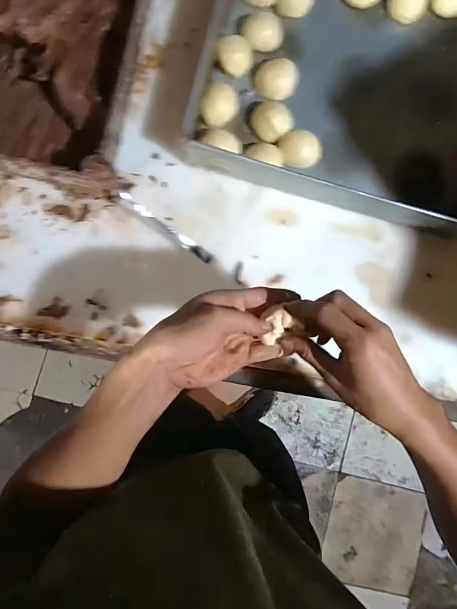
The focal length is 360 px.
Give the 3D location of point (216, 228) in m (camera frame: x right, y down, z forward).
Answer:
(-0.016, -0.102, 0.480)

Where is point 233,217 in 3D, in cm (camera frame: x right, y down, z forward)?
(0.7, -11.8, 48.3)

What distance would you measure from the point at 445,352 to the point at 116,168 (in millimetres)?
517

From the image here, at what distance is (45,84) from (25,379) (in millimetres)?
1102

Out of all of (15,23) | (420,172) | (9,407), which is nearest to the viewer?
(15,23)

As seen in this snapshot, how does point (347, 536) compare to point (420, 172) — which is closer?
point (420, 172)

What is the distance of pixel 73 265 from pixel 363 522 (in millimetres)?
1430

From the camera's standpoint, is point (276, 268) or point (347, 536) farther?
point (347, 536)

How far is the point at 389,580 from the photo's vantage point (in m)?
1.34

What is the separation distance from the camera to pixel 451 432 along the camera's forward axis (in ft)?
0.99

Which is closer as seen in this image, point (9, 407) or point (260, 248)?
point (260, 248)

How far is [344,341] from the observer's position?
0.28m

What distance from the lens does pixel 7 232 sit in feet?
1.50

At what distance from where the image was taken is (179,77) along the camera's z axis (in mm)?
502

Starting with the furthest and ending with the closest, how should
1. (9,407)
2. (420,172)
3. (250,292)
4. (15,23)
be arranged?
(9,407)
(420,172)
(15,23)
(250,292)

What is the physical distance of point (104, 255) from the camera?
466mm

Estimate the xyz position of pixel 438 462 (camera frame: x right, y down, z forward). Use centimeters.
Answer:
(16.8, 12.7, 28.9)

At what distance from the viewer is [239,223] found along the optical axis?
484 millimetres

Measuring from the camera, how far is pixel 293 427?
1.36 m

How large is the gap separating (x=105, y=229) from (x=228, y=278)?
173 millimetres

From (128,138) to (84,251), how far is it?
16.3 cm

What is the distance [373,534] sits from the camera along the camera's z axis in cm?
134.5

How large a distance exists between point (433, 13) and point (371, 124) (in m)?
0.20
